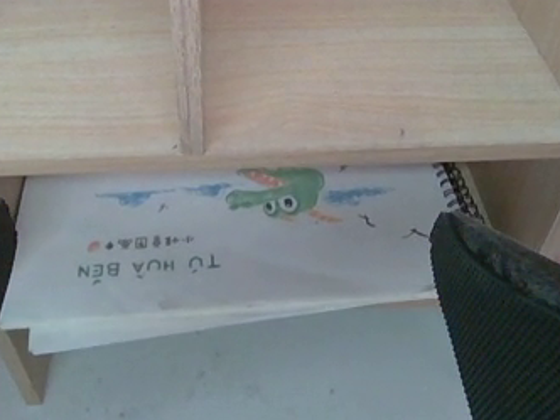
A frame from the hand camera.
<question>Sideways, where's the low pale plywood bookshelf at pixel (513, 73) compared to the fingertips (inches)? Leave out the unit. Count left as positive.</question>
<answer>-5.8</answer>
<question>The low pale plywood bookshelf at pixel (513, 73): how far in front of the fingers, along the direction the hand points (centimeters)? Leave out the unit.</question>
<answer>16.7</answer>
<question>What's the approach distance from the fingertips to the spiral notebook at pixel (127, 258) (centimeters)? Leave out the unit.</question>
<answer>12.3</answer>
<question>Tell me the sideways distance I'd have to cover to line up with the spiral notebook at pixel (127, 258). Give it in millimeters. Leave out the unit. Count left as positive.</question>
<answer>+61</answer>
